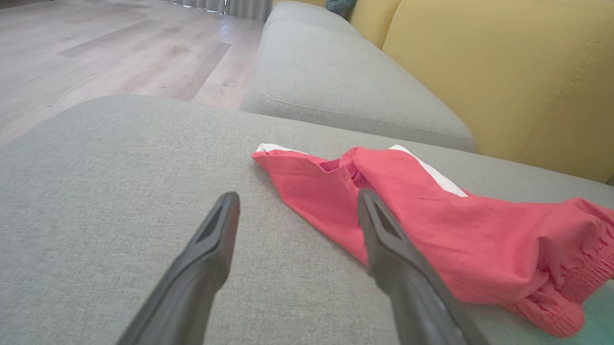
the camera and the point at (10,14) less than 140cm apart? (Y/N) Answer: N
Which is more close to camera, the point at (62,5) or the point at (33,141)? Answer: The point at (33,141)
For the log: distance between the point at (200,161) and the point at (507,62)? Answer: 77.6cm
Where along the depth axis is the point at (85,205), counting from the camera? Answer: 23.3cm
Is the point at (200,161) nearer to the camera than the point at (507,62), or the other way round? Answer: The point at (200,161)
